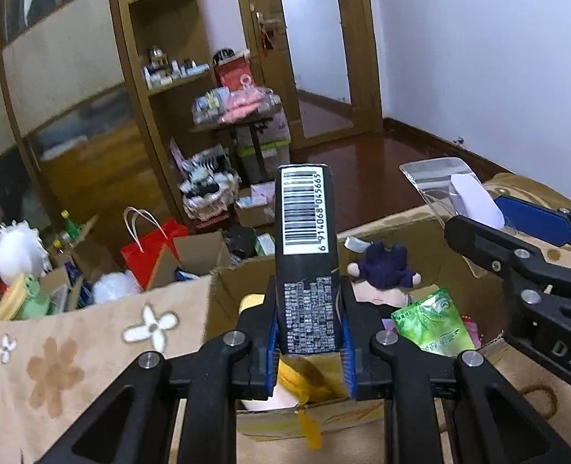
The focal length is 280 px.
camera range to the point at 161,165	115 cm
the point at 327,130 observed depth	198 cm
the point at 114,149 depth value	112 cm
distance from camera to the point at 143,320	37 cm
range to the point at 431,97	145 cm
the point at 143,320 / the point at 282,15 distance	183 cm
